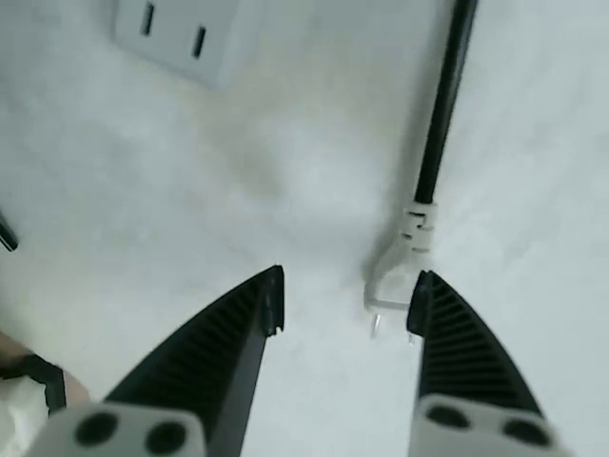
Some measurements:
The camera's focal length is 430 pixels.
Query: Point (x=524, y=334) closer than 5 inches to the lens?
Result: no
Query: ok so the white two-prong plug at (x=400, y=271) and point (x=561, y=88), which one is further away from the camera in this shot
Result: It would be the white two-prong plug at (x=400, y=271).
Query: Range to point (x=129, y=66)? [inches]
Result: It's roughly 4.8 inches from the lens.
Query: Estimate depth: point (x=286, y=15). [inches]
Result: 4.5 inches from the camera.
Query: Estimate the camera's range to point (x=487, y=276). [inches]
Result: I'd say 5.8 inches.
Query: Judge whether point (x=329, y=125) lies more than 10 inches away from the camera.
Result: no
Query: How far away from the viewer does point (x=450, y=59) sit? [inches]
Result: Looks like 4.5 inches.
